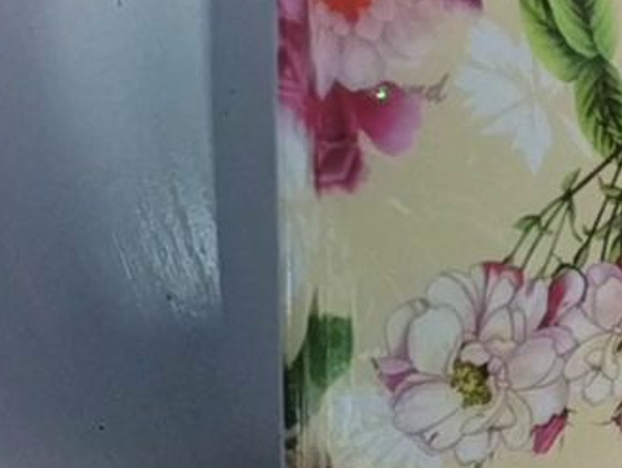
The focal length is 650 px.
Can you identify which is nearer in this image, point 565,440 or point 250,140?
point 250,140

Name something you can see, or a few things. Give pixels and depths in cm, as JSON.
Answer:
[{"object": "tray", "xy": [510, 127], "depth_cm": 9.8}]

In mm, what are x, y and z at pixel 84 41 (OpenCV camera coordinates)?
(-29, -25, 78)

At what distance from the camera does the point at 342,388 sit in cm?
9.7

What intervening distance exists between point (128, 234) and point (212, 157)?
0.050 ft

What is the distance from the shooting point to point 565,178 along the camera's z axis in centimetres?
10.3

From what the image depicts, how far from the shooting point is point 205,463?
9.5 cm

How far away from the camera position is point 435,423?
104 mm

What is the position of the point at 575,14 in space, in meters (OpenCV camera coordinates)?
(0.045, -0.036, 0.099)

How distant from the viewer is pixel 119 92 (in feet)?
0.265

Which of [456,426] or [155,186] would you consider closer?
[155,186]

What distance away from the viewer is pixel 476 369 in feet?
0.343

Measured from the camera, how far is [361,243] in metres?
0.094

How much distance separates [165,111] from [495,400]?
0.072 metres

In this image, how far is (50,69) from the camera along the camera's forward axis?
0.253 feet

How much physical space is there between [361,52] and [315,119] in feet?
0.038

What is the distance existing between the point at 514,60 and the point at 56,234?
7.3 centimetres
